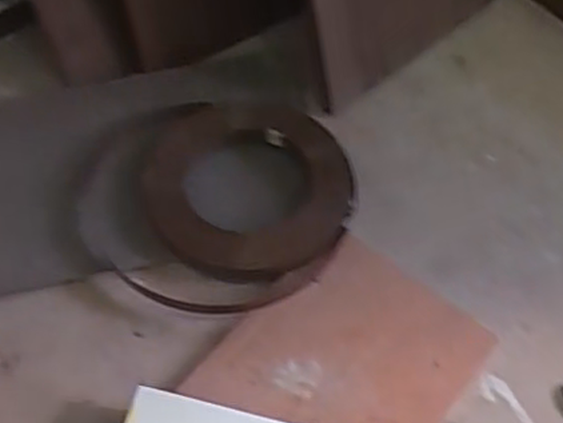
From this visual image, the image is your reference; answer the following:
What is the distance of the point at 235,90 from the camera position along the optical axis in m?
1.080

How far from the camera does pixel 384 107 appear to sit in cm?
106.1

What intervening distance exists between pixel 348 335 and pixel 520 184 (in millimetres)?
327

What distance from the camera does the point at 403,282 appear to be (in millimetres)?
916

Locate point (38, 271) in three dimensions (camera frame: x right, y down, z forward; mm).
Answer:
(-295, 73, 923)

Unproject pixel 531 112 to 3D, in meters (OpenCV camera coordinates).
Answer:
(0.342, -0.133, 1.085)

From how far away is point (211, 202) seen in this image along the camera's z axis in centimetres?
98.0

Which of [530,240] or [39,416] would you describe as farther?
[530,240]

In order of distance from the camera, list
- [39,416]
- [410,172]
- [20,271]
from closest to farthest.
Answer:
[39,416] < [20,271] < [410,172]

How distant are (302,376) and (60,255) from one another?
1.093 feet

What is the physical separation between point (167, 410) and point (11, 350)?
0.225 metres

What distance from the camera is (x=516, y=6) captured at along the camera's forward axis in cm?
116.8

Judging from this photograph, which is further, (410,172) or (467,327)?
(410,172)

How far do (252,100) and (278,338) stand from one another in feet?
1.188

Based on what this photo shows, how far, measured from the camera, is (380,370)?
2.789ft

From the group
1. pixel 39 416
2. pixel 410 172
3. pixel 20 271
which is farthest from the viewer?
pixel 410 172

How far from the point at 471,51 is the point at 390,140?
206 mm

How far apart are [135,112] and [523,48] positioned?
56.1cm

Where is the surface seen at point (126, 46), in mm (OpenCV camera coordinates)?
(-260, -273, 1311)

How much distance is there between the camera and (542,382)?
0.870 metres

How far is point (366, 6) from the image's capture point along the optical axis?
1306mm

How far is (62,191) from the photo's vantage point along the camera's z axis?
0.968m

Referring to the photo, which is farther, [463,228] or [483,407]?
[463,228]
